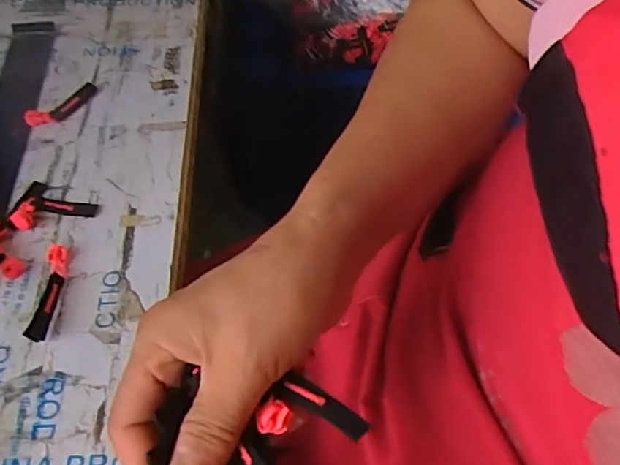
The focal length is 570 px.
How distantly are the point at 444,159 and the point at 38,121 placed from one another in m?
0.331

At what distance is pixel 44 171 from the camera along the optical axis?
43.5 cm

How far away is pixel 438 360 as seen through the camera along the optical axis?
12.06 inches

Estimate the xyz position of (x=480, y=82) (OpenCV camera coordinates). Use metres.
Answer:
(0.100, -0.088, 0.332)

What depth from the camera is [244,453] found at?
0.758ft

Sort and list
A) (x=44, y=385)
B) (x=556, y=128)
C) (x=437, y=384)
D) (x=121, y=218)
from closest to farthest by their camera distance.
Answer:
(x=556, y=128), (x=437, y=384), (x=44, y=385), (x=121, y=218)

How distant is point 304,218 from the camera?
0.255 meters

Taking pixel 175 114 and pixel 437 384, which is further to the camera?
pixel 175 114

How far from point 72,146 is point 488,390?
35.7 cm

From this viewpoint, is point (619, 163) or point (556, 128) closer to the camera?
point (619, 163)

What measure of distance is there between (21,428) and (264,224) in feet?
1.651

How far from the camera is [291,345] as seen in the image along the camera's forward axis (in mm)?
231

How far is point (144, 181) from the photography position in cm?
43.0

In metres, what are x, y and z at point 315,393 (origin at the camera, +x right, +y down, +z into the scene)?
(0.002, 0.067, 0.237)

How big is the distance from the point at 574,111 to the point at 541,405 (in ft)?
0.402

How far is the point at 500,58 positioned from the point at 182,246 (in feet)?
0.793

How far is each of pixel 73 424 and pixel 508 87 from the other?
32.3 cm

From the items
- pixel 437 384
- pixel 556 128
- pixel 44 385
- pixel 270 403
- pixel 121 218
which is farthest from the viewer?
pixel 121 218

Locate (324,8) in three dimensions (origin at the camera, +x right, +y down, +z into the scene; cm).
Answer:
(1.9, -28.9, 73.2)

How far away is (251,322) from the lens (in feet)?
0.744

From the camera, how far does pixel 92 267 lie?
1.272 ft

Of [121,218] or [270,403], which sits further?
[121,218]

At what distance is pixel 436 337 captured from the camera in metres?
0.313
